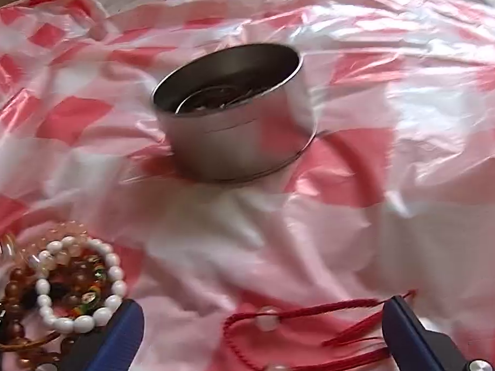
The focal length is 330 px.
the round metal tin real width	0.088 m
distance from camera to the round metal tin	0.165 m
